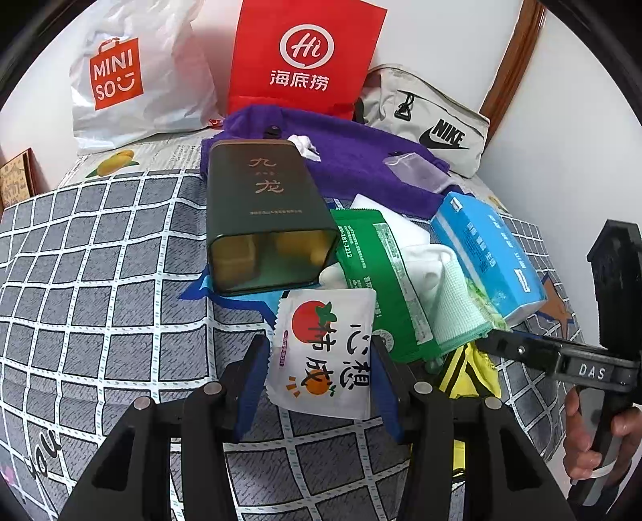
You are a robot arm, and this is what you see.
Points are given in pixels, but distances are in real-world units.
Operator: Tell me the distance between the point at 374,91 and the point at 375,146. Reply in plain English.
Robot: About 13.4 cm apart.
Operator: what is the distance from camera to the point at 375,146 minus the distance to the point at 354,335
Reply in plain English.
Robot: My estimate is 27.7 cm.
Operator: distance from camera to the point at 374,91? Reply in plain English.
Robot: Its depth is about 37.3 cm.
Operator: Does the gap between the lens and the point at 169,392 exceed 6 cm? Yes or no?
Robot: Yes.
